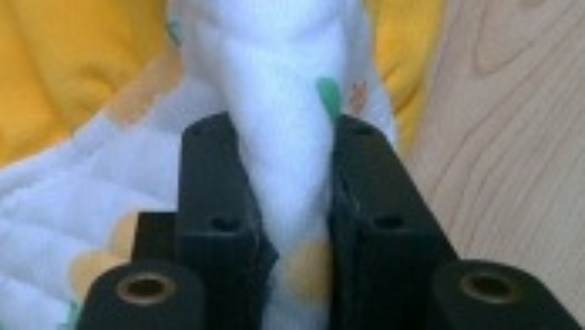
The 3D distance between the surface at x=28, y=267 and the surface at x=267, y=136 comes to 3 inches.
The camera sees the surface at x=462, y=287 at a depth of 3 inches.
The z-distance from the camera to the surface at x=142, y=170 is 5 inches.
